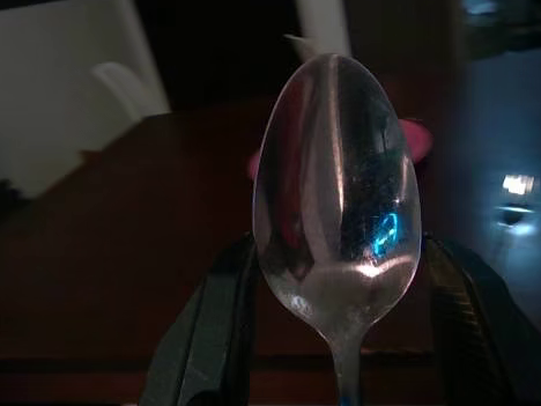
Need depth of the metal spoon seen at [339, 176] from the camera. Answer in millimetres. About 112 millimetres from the camera.
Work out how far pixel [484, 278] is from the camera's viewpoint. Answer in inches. Maybe 3.5 inches.
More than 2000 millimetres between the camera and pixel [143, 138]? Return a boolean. False
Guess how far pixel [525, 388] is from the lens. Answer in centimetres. Close to 6.7 centimetres.
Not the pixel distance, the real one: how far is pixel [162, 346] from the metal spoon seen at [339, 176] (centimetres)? Just about 5.6 centimetres.
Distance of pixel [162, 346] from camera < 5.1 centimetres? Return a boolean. False
